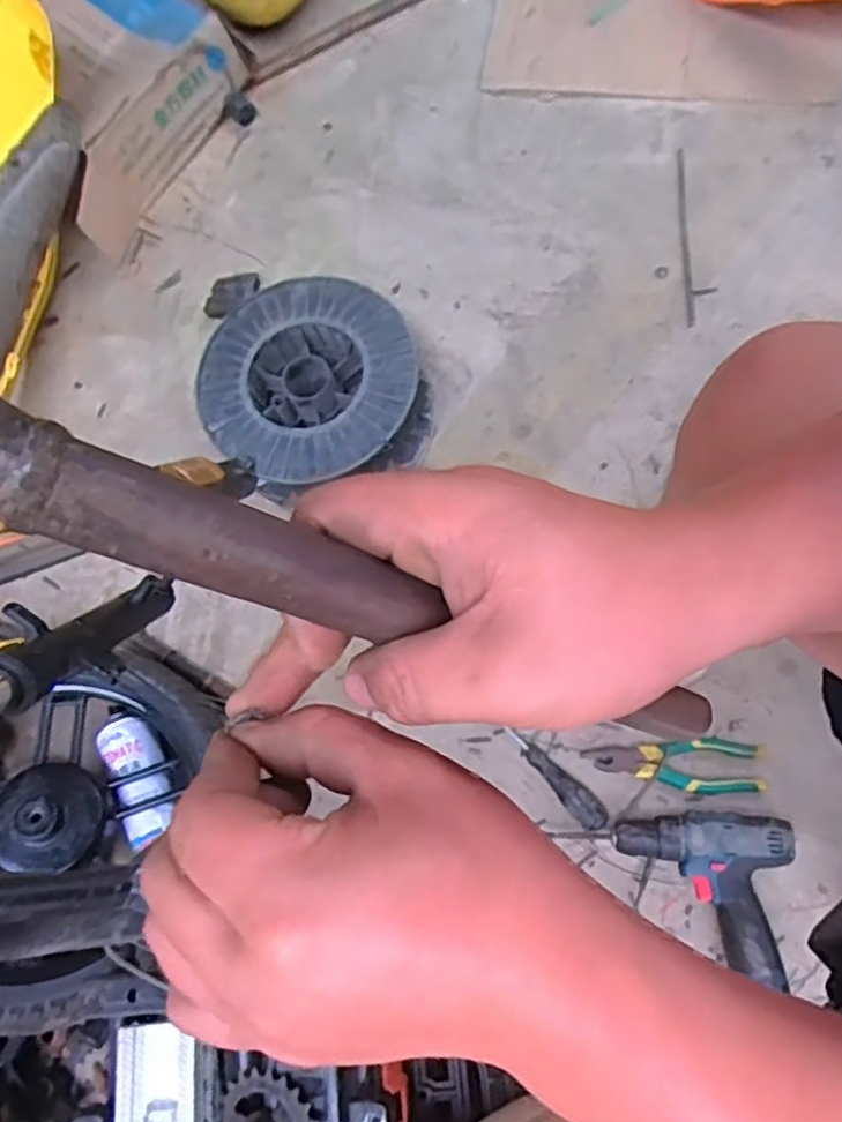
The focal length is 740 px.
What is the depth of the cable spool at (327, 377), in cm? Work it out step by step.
Endpoints: (194, 393), (429, 393)
Actual span ≈ 29.5 cm
Span in the image = 429 - 194 = 235 px
Depth = focal length × actual span / span in the image = 740 × 29.5 / 235 = 92.9 cm
